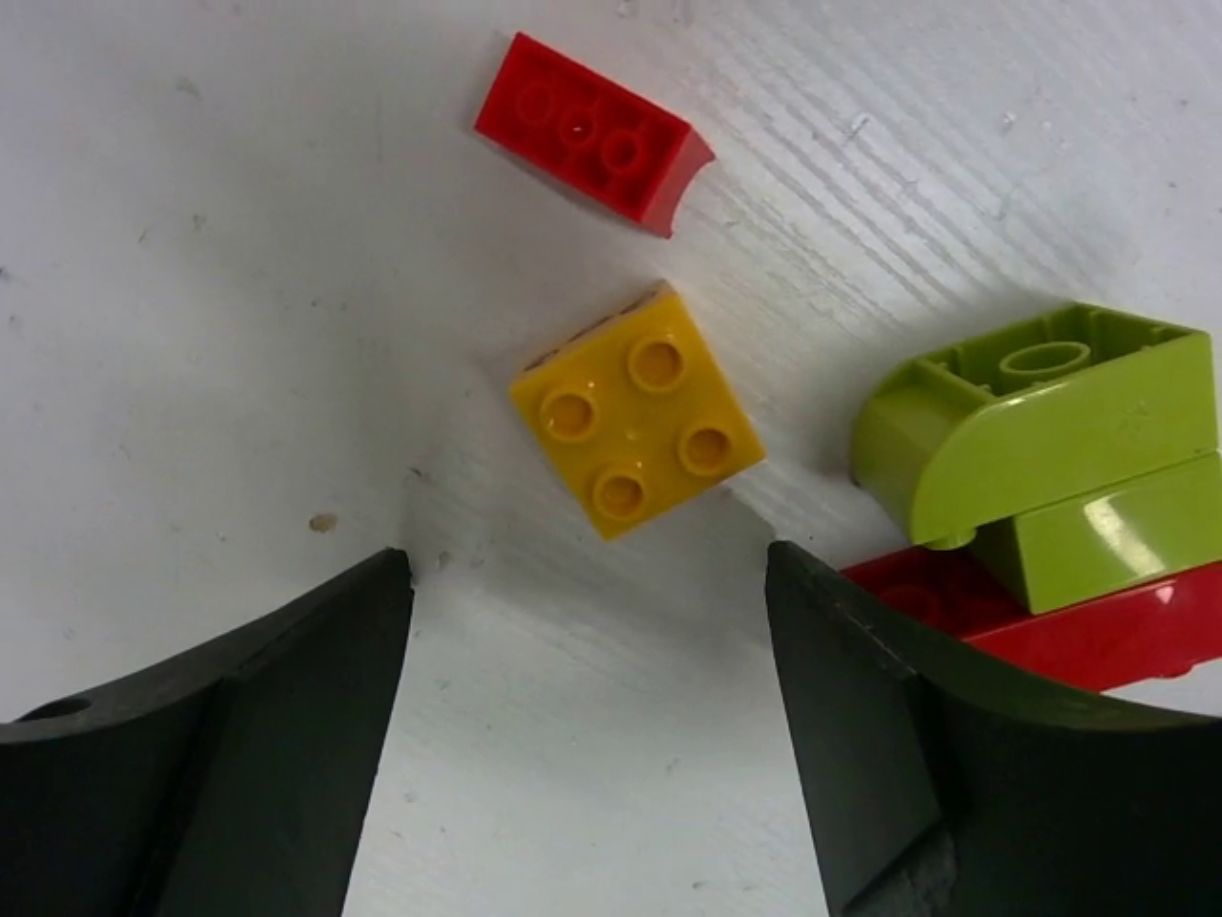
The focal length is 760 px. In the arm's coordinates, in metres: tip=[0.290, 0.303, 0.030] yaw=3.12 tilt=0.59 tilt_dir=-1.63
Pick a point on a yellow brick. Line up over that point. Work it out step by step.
Yellow brick: at (631, 405)
Spot straight below the gripper: (588, 557)
Gap right in the image: about 0.007 m
Gap up in the image: about 0.035 m
Image right, in the arm's axes = (cos(yaw), sin(yaw)) = (cos(3.12), sin(3.12)) = (-1.000, 0.022)
Image up, in the arm's axes = (-sin(yaw), cos(yaw)) = (-0.022, -1.000)
Move = gap right * image right + gap up * image up = 0.007 * (-1.000, 0.022) + 0.035 * (-0.022, -1.000) = (-0.008, -0.035) m
Goal = tip + move = (0.290, 0.303) + (-0.008, -0.035) = (0.282, 0.268) m
Length of the move = sqrt((-0.008)^2 + (-0.035)^2) = 0.036 m
Lined up before moving (within 0.02 m)? 0.036 >= 0.02, so no
